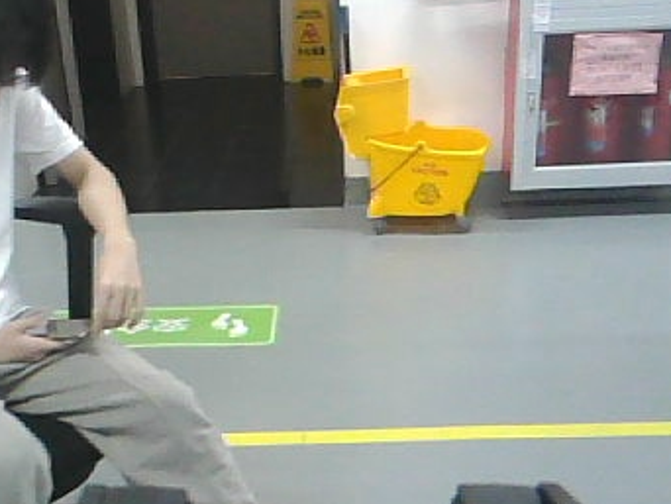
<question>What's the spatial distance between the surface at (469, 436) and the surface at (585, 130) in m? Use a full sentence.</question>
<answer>The real-world distance between the surface at (469, 436) and the surface at (585, 130) is approximately 1.68 meters.</answer>
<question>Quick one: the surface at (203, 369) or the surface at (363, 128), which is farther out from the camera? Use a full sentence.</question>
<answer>Checking the surface at (363, 128) against the surface at (203, 369), the farther from the camera turns out to be the surface at (363, 128).</answer>
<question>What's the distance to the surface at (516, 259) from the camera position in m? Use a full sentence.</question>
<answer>Looking through the camera, the surface at (516, 259) is about 3.20 meters away.</answer>
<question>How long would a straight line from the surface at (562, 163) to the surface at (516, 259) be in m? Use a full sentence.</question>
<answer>In the real scene, the surface at (562, 163) and the surface at (516, 259) are separated by 0.55 meters, point to point.</answer>
